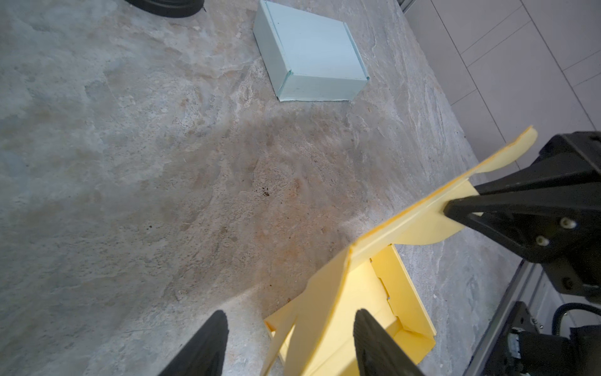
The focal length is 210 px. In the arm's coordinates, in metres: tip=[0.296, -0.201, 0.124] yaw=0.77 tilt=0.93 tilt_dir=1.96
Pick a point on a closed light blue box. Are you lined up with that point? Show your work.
Closed light blue box: pixel (309, 55)
Going straight down, the gripper lands at: (230, 305)
Offset right in the picture ≈ 0.066 m
Offset up in the picture ≈ 0.282 m
Picture right, in the arm's axes = (cos(yaw), sin(yaw)) = (cos(0.77), sin(0.77)) = (0.718, 0.696)
Picture up, in the arm's axes = (-sin(yaw), cos(yaw)) = (-0.696, 0.718)
Move = offset right * picture right + offset up * picture up = 0.066 * (0.718, 0.696) + 0.282 * (-0.696, 0.718) = (-0.149, 0.248) m
New position = tip + move = (0.296, -0.201) + (-0.149, 0.248) = (0.147, 0.047) m
Distance to move = sqrt((-0.149)^2 + 0.248^2) = 0.289 m
Lined up (within 0.02 m)? 0.289 >= 0.02, so no
